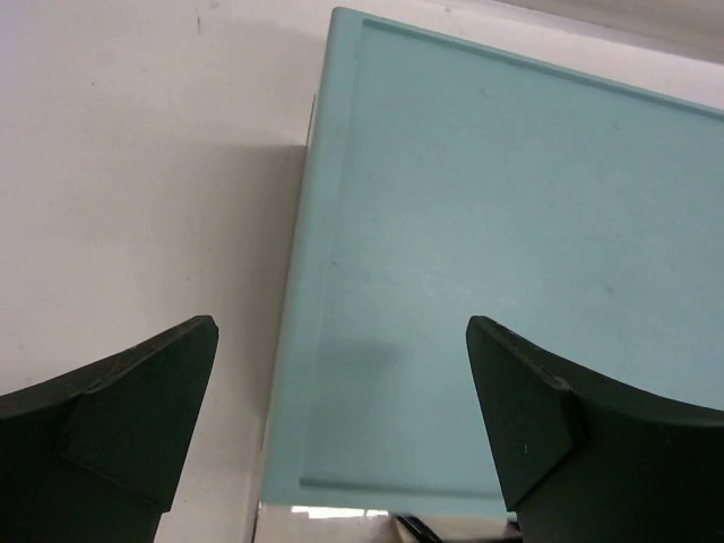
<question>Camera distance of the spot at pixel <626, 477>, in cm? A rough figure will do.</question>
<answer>approximately 6 cm</answer>
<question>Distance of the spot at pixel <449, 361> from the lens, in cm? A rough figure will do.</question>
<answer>approximately 20 cm</answer>
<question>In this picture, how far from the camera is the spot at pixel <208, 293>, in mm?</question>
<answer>approximately 336 mm</answer>
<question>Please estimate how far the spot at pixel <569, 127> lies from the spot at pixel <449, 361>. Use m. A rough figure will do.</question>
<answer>approximately 0.14 m</answer>
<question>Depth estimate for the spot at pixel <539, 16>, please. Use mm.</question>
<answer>approximately 436 mm</answer>
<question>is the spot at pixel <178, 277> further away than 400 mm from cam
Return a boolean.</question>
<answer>false</answer>
